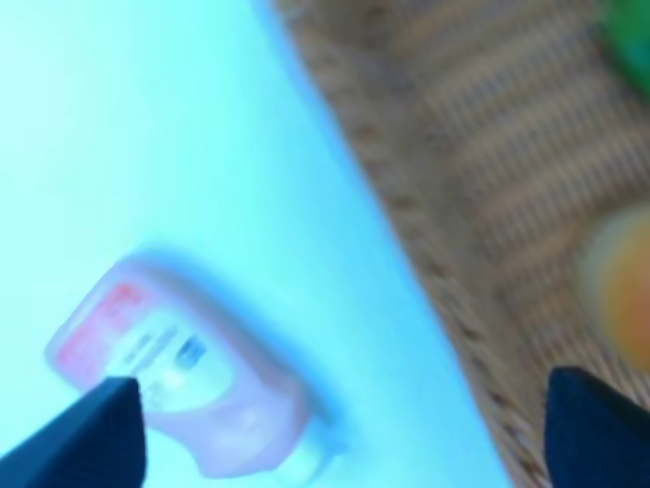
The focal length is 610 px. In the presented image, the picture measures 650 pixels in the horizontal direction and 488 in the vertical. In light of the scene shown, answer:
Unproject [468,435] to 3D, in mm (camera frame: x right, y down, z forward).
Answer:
(71, 91, 301)

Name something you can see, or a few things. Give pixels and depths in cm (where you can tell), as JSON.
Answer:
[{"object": "red-yellow apple", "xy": [622, 287]}, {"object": "pink bottle", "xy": [167, 370], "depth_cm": 23.3}]

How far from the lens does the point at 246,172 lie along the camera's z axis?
0.863 feet

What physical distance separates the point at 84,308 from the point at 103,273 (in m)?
0.029

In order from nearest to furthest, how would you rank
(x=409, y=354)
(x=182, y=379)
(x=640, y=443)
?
(x=640, y=443), (x=182, y=379), (x=409, y=354)

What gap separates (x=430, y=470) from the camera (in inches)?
11.82

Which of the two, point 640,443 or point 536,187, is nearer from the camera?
point 640,443

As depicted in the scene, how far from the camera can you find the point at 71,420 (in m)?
0.098

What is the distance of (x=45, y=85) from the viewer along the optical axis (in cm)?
24.5

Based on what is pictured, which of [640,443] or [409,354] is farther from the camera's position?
[409,354]

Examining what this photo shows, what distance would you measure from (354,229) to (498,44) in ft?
0.319

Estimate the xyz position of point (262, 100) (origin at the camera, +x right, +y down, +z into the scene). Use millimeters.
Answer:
(-26, -63, 260)

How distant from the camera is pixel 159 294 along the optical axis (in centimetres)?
23.5

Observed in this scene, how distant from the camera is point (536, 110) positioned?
0.258 metres

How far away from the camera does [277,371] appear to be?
10.06 inches

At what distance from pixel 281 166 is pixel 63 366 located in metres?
0.117

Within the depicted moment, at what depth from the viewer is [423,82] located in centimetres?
25.7
